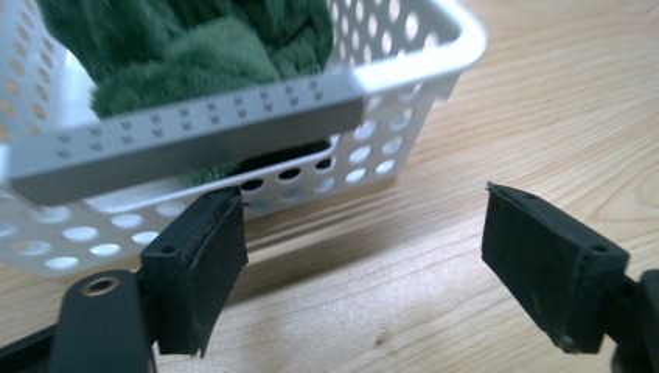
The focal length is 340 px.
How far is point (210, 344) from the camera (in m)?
0.122
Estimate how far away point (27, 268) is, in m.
0.117
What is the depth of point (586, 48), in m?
0.229
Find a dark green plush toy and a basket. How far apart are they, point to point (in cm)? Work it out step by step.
Dark green plush toy: pixel (163, 50), depth: about 11.6 cm
Basket: pixel (83, 216), depth: about 10.3 cm
Gap in the image plane: about 5.9 cm
Depth gap = 11.6 - 10.3 = 1.3 cm
Distance = sqrt(gap in the image plane^2 + depth gap^2) = sqrt(5.9^2 + 1.3^2) = 6.0 cm
